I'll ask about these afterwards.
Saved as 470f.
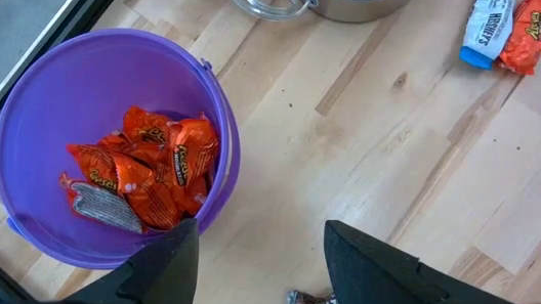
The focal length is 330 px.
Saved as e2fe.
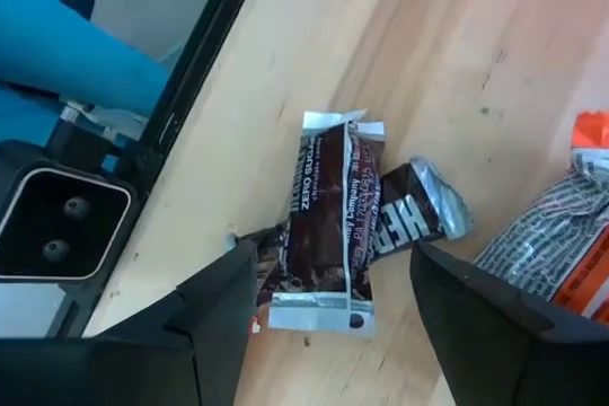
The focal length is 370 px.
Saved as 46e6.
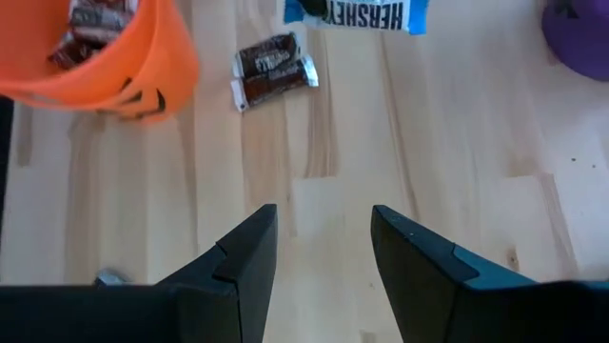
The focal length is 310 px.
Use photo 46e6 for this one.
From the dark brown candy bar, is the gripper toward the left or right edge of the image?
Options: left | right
right
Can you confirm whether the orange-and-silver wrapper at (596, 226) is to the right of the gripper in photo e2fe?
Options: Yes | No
Yes
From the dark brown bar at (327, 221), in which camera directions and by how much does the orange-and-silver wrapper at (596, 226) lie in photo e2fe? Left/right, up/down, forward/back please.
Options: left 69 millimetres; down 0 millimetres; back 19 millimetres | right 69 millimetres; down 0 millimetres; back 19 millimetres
right 69 millimetres; down 0 millimetres; back 19 millimetres
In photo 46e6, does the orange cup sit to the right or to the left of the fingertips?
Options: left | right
left
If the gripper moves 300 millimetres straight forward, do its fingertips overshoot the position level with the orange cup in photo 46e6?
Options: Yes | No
Yes
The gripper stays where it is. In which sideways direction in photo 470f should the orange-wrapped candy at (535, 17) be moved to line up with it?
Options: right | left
left
